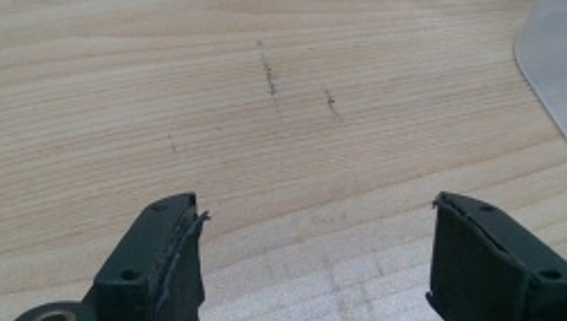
pixel [415, 146] observed depth	18.7 cm.
line length pixel [167, 89] to pixel [483, 290]	14.9 cm.
range pixel [290, 262] to pixel [506, 44]	13.5 cm.
estimated 3D distance, pixel [415, 146] to pixel [78, 92]	13.4 cm.
pixel [119, 272] depth (from camera)	7.2 cm.
